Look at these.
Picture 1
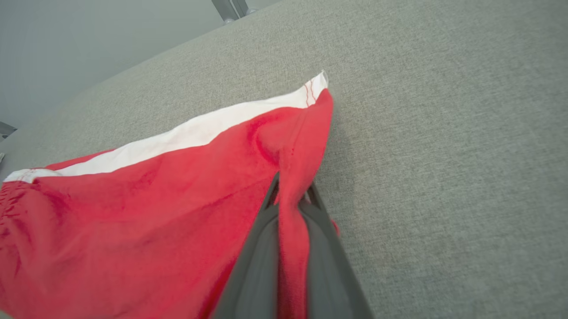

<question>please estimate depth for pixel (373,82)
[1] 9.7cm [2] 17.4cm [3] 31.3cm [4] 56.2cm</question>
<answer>2</answer>
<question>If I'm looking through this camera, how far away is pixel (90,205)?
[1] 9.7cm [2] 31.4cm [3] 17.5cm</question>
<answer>3</answer>
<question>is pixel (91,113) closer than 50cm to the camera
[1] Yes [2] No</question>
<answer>1</answer>
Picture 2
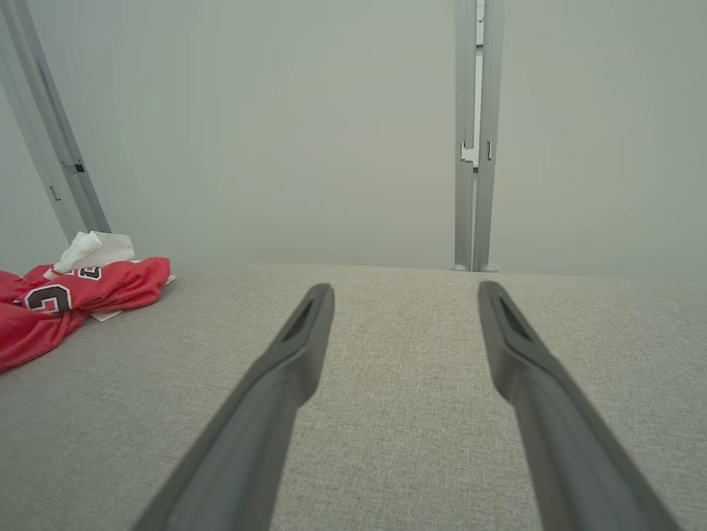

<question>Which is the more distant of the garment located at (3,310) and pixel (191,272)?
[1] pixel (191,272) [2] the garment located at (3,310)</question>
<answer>1</answer>
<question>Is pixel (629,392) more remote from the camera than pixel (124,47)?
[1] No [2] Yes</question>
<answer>1</answer>
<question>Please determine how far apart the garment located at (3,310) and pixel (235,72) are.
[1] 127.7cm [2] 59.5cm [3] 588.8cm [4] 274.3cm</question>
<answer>2</answer>
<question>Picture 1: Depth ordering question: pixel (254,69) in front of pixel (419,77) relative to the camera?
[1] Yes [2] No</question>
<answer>2</answer>
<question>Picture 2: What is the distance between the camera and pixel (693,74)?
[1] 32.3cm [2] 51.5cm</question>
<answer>2</answer>
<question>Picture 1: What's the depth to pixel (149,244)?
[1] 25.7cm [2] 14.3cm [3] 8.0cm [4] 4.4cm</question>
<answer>2</answer>
